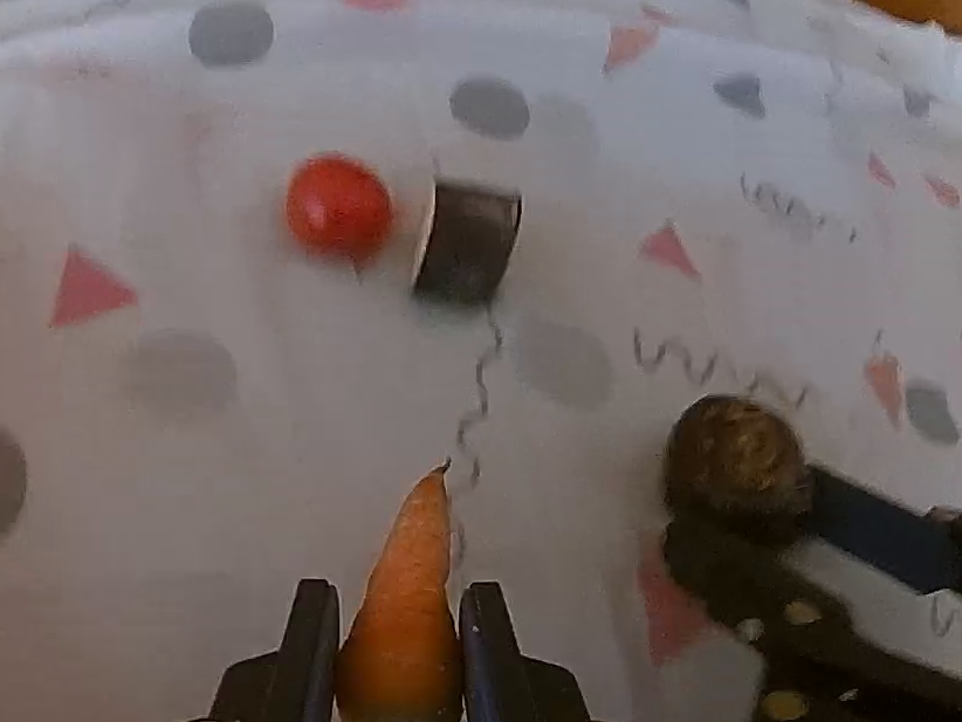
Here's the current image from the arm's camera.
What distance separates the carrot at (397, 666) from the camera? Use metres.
0.106 m.
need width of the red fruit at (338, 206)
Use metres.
Around 0.030 m across.
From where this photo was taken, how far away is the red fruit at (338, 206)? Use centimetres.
Somewhere near 18.6 cm.
